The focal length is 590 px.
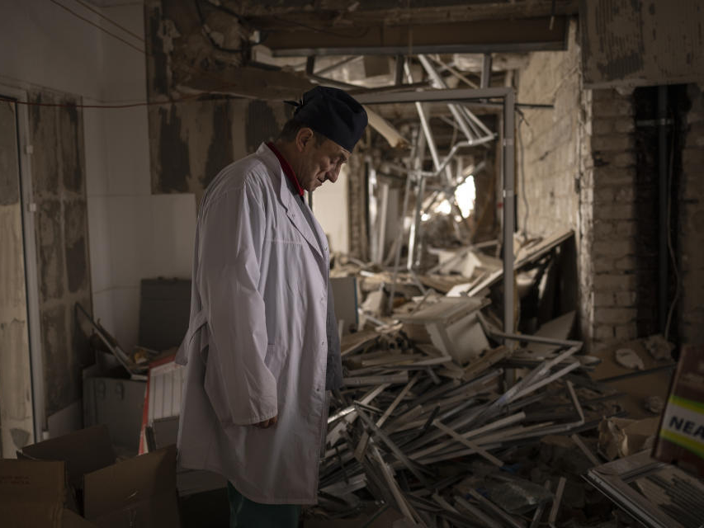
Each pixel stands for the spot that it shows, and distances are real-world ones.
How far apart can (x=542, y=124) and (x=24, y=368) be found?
467 centimetres

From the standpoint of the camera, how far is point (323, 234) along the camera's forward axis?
1.98 m

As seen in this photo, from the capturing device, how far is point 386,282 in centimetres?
723

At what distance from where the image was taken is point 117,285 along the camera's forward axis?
4.22 m

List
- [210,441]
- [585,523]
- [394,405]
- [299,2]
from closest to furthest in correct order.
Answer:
[210,441], [585,523], [394,405], [299,2]

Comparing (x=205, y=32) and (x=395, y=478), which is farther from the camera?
(x=205, y=32)

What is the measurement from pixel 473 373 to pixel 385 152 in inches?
411

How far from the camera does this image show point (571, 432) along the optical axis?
3.21m

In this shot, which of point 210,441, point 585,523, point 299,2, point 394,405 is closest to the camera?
point 210,441

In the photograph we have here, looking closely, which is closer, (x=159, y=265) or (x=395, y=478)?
(x=395, y=478)

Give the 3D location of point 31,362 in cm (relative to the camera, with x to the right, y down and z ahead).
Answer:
(-187, 58, 344)

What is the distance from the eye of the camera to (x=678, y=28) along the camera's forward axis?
3.55 m

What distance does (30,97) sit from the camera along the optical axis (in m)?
3.34

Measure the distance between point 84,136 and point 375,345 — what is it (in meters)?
2.38

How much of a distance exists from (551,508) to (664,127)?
8.29 feet

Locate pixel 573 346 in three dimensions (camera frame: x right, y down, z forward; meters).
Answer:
(1.38, 0.51, 3.73)

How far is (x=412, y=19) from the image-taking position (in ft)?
13.9

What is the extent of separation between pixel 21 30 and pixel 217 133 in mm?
1278

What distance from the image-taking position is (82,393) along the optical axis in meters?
3.84

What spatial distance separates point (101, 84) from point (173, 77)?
0.50 m

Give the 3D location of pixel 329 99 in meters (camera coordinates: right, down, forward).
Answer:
(-0.07, -0.50, 1.79)

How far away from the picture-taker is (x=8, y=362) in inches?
135

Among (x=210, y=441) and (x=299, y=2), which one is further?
(x=299, y=2)
